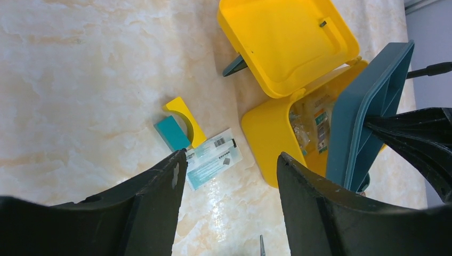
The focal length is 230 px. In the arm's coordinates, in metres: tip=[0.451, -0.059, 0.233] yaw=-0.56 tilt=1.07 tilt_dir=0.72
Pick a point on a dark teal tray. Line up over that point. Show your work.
Dark teal tray: at (369, 98)
Spot straight below the gripper: (161, 157)
Offset right in the picture: about 0.146 m
Offset up in the picture: about 0.056 m
Picture right, in the arm's axes = (cos(yaw), sin(yaw)) = (cos(-0.56), sin(-0.56)) = (0.847, -0.531)
Picture up, in the arm's axes = (-sin(yaw), cos(yaw)) = (0.531, 0.847)
Move = offset right * picture right + offset up * picture up = 0.146 * (0.847, -0.531) + 0.056 * (0.531, 0.847) = (0.153, -0.030) m
Goal = tip + move = (0.451, -0.059) + (0.153, -0.030) = (0.604, -0.089) m
Length of the move = sqrt(0.153^2 + (-0.030)^2) = 0.156 m
Lined up to begin with (within 0.02 m)? 0.156 >= 0.02, so no
